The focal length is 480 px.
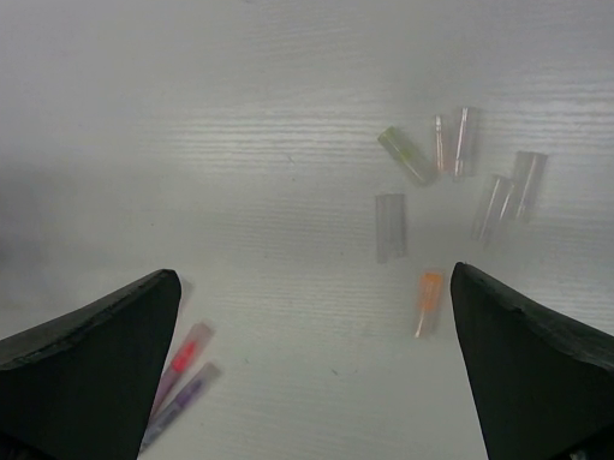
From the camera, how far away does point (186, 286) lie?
0.350 m

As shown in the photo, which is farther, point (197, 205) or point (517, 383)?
point (197, 205)

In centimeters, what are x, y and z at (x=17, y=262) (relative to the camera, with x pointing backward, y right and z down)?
(-40.3, -24.0, 2.7)

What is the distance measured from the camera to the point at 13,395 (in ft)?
0.247

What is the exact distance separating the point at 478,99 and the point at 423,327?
142 millimetres

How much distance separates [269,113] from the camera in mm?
308

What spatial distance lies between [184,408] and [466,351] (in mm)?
293

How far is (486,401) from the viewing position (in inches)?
4.56

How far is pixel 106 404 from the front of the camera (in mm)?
104

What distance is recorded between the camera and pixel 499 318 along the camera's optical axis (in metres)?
0.105

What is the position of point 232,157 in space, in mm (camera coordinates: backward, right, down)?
(-322, -50, -49)

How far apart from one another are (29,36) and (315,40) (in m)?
0.229

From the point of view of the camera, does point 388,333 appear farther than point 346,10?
Yes

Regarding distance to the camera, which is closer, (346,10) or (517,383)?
(517,383)

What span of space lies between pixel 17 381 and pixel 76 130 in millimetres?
328

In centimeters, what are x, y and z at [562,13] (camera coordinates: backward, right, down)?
(-24.3, 13.8, -11.6)

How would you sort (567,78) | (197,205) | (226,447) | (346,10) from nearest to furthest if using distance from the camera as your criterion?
(567,78), (346,10), (197,205), (226,447)

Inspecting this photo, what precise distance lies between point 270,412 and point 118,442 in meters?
0.248

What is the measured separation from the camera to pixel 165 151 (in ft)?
1.111

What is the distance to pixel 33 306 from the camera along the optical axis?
405mm

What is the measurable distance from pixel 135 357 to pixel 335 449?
25.2 cm

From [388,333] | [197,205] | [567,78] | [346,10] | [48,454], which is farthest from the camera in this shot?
[197,205]

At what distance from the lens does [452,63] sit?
0.266 meters
